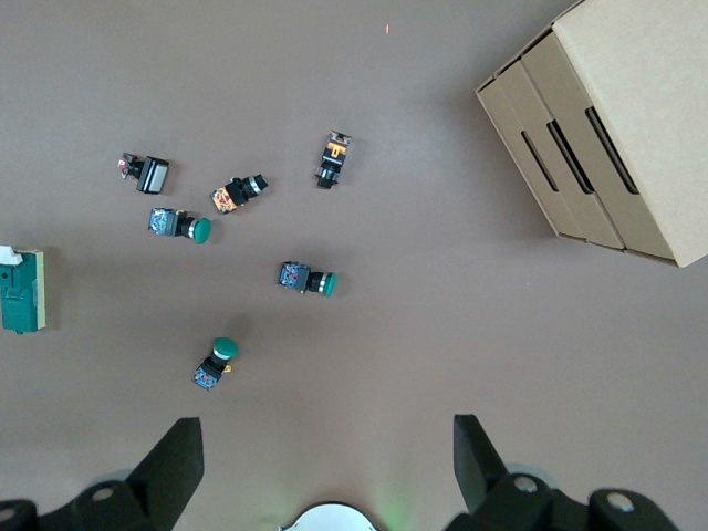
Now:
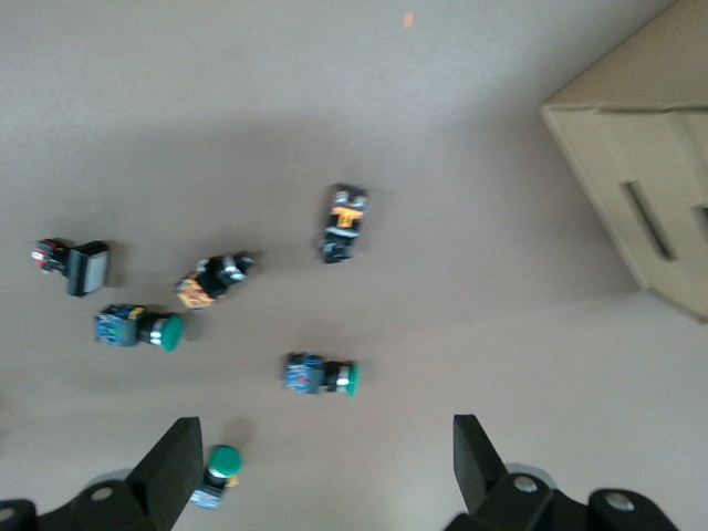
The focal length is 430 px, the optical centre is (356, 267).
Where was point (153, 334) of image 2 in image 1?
[189, 228]
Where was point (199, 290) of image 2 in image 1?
[228, 196]
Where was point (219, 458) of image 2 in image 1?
[222, 343]
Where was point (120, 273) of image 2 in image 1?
[173, 184]
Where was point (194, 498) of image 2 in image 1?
[196, 376]
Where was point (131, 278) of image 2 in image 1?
[180, 188]
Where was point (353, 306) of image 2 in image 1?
[336, 227]
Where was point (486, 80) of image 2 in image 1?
[437, 70]
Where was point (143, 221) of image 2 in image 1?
[196, 148]
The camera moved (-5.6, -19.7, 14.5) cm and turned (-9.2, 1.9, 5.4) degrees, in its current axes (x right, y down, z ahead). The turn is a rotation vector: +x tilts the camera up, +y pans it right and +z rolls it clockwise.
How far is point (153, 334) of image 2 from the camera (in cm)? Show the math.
Match in image 1: (189, 228)
Lens distortion: small
Without the rotation = (189, 228) rotated by (9.2, -1.9, -5.4) degrees = (161, 173)
Parallax in y = 173 - 334 = -161 px
Pixels from centre = 173 - 267 = -94 px
Depth = (focal length * move down - pixels from centre * move ahead) / parallax = (430 * (-19.7) - (-94) * 14.5) / (-161) = (-8471 - (-1363)) / (-161) = -7108 / (-161) = 44.1 cm
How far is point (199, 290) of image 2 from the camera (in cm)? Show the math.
Match in image 1: (228, 196)
Lens distortion: small
Without the rotation = (228, 196) rotated by (9.2, -1.9, -5.4) degrees = (197, 135)
Parallax in y = 135 - 290 = -155 px
Pixels from centre = 135 - 267 = -132 px
Depth = (focal length * move down - pixels from centre * move ahead) / parallax = (430 * (-19.7) - (-132) * 14.5) / (-155) = (-8471 - (-1914)) / (-155) = -6557 / (-155) = 42.3 cm
